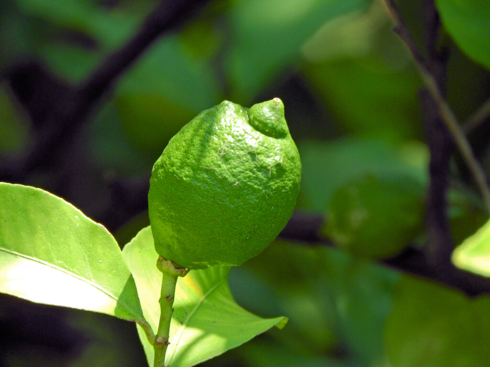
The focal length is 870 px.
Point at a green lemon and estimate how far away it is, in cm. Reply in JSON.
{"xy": [224, 186], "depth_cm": 30.4}
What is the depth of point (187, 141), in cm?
30.9
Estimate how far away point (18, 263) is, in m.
0.31
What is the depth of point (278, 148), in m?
0.31
